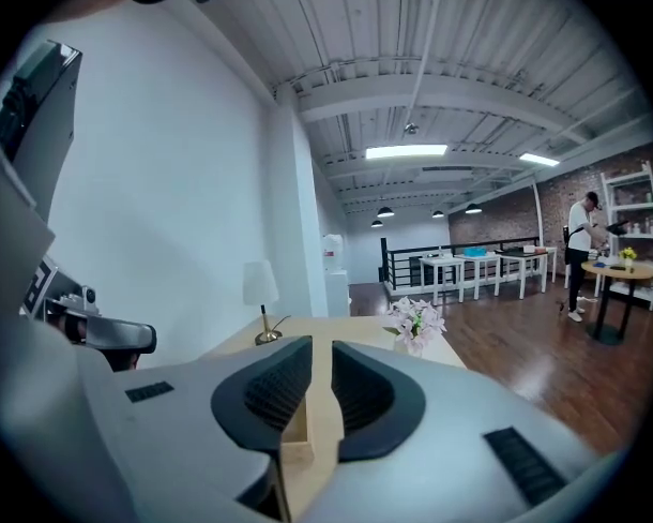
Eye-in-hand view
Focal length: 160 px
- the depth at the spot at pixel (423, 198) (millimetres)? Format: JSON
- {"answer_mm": 4483}
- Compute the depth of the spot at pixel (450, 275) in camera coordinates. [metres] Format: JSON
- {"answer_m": 3.100}
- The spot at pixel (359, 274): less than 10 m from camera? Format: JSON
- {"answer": true}
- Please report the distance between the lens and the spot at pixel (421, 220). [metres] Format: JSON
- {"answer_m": 4.559}
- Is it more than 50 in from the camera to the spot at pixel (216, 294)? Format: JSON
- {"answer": false}
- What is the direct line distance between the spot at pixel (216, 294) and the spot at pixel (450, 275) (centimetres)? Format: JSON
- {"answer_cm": 408.4}
